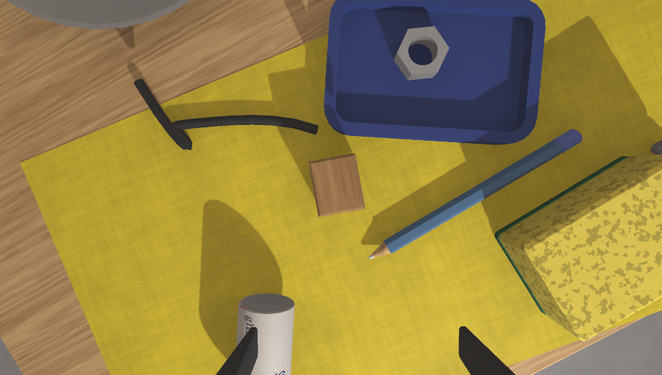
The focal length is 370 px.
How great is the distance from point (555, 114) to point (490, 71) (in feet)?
0.157

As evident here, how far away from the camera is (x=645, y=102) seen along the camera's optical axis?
22.3 centimetres

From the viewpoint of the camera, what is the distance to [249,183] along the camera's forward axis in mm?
234

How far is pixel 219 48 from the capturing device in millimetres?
231

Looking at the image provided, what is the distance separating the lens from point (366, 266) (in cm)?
23.4

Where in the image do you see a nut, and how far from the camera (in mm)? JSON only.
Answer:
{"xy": [428, 41], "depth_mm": 215}

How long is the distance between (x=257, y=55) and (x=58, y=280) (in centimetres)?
19.4

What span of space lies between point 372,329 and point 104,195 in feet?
0.629

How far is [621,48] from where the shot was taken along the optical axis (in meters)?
0.222

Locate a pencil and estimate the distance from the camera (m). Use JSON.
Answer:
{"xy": [479, 192], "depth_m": 0.220}

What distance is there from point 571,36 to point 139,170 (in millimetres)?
278

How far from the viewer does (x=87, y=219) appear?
0.239 m

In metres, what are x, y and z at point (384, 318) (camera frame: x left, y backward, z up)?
(-0.034, -0.235, -0.083)

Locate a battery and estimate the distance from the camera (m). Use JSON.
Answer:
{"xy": [271, 330], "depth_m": 0.205}

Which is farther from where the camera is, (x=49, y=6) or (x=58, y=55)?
(x=58, y=55)

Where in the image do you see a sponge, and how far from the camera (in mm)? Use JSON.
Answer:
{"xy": [593, 247], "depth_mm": 188}

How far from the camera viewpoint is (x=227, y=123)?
22.8 cm

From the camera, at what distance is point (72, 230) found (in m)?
0.239

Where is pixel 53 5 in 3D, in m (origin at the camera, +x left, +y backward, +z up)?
(0.159, -0.213, 0.104)

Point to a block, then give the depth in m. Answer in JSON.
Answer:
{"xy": [336, 184], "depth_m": 0.204}

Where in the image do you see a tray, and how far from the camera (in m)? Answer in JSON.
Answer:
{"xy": [467, 82], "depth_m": 0.223}
